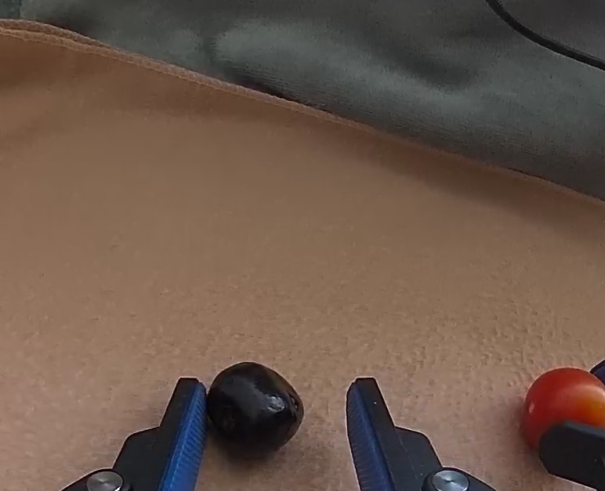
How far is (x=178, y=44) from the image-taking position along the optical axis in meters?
0.20

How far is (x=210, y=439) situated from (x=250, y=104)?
0.14 metres

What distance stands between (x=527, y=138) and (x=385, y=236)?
0.307 ft

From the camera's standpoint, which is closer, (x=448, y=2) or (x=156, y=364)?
(x=156, y=364)

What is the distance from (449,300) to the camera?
0.579 feet

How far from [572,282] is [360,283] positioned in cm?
11.7

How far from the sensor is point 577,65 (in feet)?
0.62

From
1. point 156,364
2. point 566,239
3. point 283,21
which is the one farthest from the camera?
point 566,239

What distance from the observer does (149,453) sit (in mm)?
84

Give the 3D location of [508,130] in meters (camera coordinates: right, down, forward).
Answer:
(0.098, -0.055, 0.210)

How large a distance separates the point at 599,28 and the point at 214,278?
0.20 meters

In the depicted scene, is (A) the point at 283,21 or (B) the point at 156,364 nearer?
(B) the point at 156,364

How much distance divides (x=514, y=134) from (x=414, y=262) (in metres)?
0.09

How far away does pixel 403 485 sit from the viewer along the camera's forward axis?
0.252ft

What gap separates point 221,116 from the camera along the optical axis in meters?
0.20

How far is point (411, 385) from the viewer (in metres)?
0.15

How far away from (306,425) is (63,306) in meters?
0.08

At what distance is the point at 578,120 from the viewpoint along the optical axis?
0.20 metres

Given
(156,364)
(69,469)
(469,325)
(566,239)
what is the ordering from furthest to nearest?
(566,239) → (469,325) → (156,364) → (69,469)

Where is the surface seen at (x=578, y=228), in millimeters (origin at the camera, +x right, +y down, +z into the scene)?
(153, -11, 235)

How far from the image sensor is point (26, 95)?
169 mm

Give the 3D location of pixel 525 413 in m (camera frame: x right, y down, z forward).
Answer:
(0.077, 0.056, 0.145)

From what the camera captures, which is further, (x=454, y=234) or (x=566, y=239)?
(x=566, y=239)
